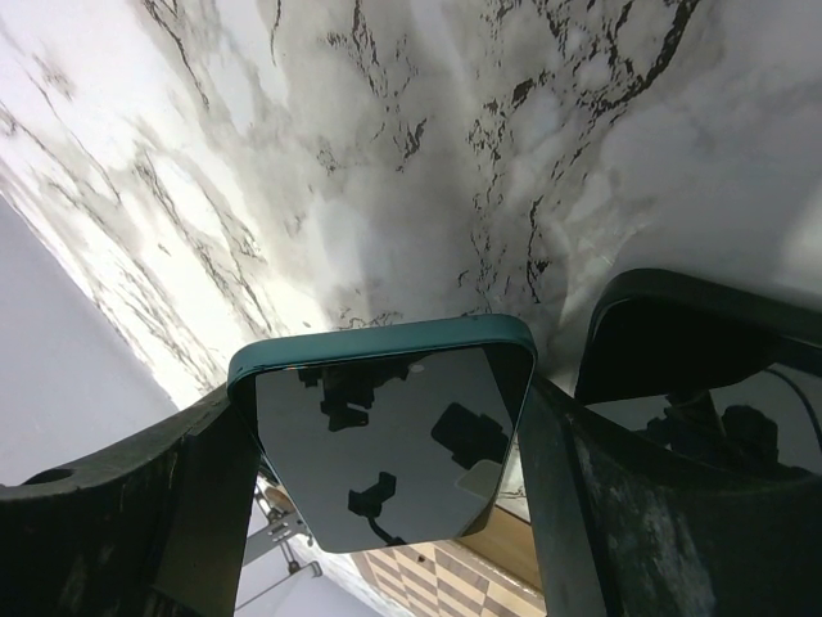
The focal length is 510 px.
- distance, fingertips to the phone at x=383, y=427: 18 mm.
